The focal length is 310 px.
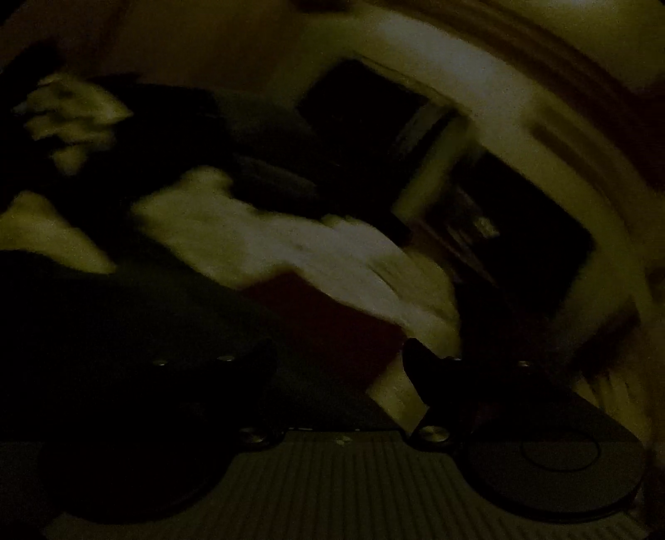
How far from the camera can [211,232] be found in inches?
22.27

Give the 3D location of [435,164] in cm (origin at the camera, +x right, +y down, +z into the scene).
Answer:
(60.6, -69.8, 186.8)

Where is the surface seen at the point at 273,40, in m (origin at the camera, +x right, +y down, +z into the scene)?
(-0.614, -2.090, 2.181)

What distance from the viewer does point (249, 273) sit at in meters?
0.53

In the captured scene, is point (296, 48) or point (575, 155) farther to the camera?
point (296, 48)

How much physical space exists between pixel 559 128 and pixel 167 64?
267.1 cm

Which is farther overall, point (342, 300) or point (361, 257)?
point (361, 257)

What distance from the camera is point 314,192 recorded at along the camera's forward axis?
0.93 m

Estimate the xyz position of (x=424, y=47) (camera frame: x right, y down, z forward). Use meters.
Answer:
(0.681, -1.841, 1.986)

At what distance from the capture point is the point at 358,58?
2133mm

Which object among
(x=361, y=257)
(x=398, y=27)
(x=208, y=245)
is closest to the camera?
(x=208, y=245)

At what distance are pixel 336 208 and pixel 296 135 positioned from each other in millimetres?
273

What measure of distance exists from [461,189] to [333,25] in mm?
1966

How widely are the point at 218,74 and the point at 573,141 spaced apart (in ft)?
8.50

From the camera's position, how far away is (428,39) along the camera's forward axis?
1.97m

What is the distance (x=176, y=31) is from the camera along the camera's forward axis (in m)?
1.15

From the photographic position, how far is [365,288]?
75.1cm

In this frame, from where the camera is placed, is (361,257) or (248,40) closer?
(361,257)

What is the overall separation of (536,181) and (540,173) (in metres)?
0.07

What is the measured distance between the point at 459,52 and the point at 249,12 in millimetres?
1615

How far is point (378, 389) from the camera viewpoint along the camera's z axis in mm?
414

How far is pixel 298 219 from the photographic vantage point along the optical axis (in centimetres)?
88.3

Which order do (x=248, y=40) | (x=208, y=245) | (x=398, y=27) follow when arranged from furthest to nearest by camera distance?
(x=398, y=27)
(x=248, y=40)
(x=208, y=245)
